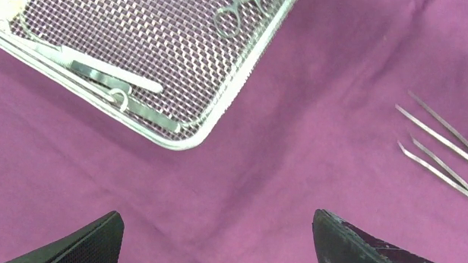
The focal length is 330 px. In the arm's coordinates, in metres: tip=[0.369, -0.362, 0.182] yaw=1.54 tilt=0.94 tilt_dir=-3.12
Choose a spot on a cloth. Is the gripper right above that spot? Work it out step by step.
Cloth: at (232, 191)
Where the gripper would land: (228, 209)
Offset right in the picture ≈ 0.003 m
Offset up in the picture ≈ 0.017 m
Picture right, in the arm's axes = (cos(yaw), sin(yaw)) = (cos(1.54), sin(1.54)) = (0.031, 1.000)
Picture up, in the arm's axes = (-sin(yaw), cos(yaw)) = (-1.000, 0.031)
Move = offset right × picture right + offset up × picture up = 0.003 × (0.031, 1.000) + 0.017 × (-1.000, 0.031) = (-0.017, 0.004) m
New position = tip + move = (0.369, -0.362) + (-0.017, 0.004) = (0.352, -0.358) m
Distance to move = √((-0.017)² + 0.004²) = 0.017 m
Lined up (within 0.02 m)? 0.017 < 0.02, so yes
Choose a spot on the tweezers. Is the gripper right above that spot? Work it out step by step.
Tweezers: at (452, 182)
Where the gripper would land: (228, 209)
Offset right in the picture ≈ 0.205 m
Offset up in the picture ≈ 0.026 m
Picture right, in the arm's axes = (cos(yaw), sin(yaw)) = (cos(1.54), sin(1.54)) = (0.031, 1.000)
Picture up, in the arm's axes = (-sin(yaw), cos(yaw)) = (-1.000, 0.031)
Move = offset right × picture right + offset up × picture up = 0.205 × (0.031, 1.000) + 0.026 × (-1.000, 0.031) = (-0.020, 0.206) m
New position = tip + move = (0.369, -0.362) + (-0.020, 0.206) = (0.349, -0.156) m
Distance to move = √((-0.020)² + 0.206²) = 0.207 m
Lined up (within 0.02 m)? 0.207 ≥ 0.02, so no
